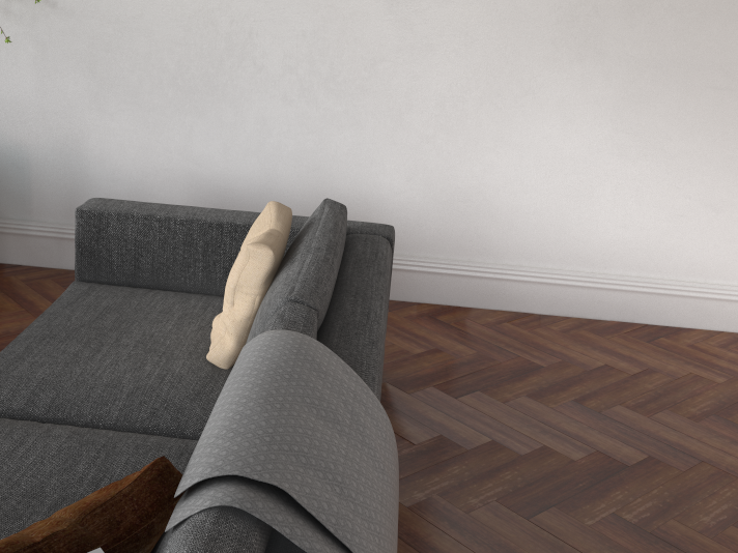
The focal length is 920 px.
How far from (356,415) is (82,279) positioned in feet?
6.46

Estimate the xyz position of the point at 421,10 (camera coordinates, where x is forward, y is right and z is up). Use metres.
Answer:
(4.27, 0.24, 1.24)

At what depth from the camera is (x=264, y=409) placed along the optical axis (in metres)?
1.75

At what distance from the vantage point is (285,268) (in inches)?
109

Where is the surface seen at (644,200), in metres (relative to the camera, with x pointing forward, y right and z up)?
(4.51, 1.34, 0.37)

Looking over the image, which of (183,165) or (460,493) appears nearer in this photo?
(460,493)

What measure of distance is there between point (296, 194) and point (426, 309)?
867mm

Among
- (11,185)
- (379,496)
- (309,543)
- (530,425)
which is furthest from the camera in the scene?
(11,185)

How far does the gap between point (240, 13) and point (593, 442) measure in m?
2.51

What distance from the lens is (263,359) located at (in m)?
1.96

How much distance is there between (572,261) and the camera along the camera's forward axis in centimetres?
462

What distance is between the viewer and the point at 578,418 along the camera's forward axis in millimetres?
3603

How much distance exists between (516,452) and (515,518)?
43 centimetres

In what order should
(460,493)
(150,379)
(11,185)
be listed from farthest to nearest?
(11,185) > (460,493) > (150,379)

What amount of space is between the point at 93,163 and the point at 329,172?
1.19 metres

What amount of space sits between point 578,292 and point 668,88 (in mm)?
1072

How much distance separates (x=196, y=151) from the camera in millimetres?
4534

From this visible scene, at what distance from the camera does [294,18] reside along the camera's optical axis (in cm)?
431

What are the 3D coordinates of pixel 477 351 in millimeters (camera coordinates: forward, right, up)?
(4153, 487, -338)

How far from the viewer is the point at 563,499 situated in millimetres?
3037

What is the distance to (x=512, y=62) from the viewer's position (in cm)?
433

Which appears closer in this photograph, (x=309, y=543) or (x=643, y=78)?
(x=309, y=543)

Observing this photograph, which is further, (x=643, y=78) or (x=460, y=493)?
(x=643, y=78)
